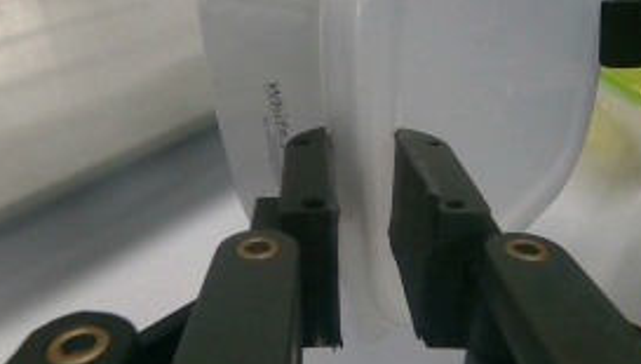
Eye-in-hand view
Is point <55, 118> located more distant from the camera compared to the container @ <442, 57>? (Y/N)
Y

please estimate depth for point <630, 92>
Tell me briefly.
The depth of point <630, 92> is 31.3 centimeters.

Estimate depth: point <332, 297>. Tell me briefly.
Point <332, 297> appears at a camera distance of 8.3 centimeters.

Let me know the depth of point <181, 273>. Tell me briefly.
The range from the camera to point <181, 273> is 23.4 centimeters.

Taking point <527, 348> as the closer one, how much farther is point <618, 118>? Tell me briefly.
The difference in camera distance, point <618, 118> minus point <527, 348>, is 33.5 centimeters.

